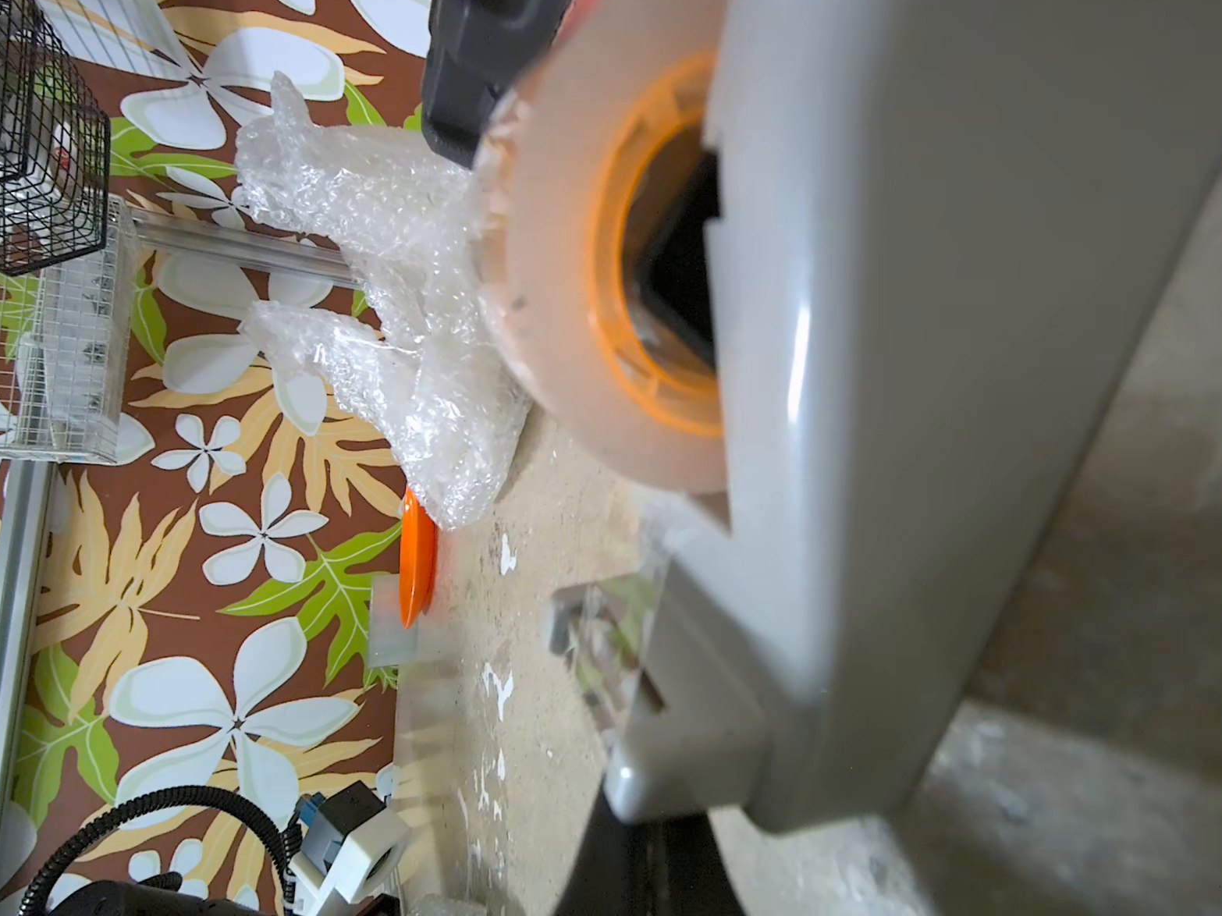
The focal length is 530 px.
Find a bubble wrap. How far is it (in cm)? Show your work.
Location: (362, 186)
Edges: (237, 139), (524, 418)
Size in the image = √((524 − 237)² + (418 − 139)²) = 400 px
Real size ≈ 18.4 cm
Depth = focal length × real size / size in the image = 530 × 18.4 / 400 = 24.4 cm
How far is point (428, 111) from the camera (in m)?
0.205
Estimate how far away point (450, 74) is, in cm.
18.6
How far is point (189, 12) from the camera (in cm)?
39.6
